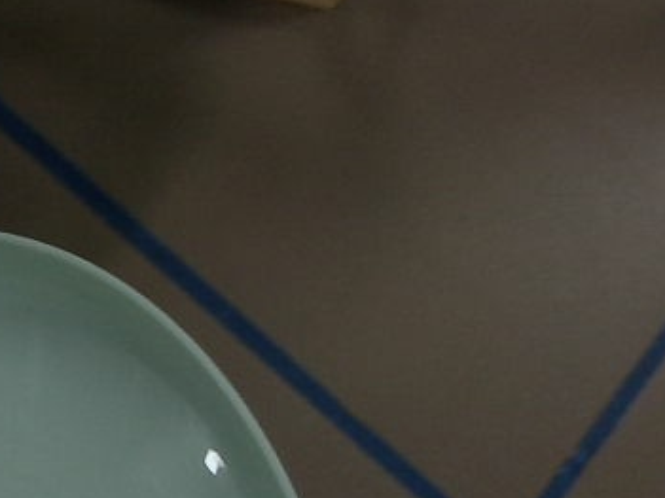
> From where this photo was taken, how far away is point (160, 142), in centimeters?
approx. 36.6 centimeters
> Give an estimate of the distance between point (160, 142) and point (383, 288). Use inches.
approx. 4.4 inches
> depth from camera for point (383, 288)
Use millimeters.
approx. 377 millimeters
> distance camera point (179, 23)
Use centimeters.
approx. 37.1 centimeters
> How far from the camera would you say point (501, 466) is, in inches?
approx. 15.3 inches
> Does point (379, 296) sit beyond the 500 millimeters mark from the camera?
no
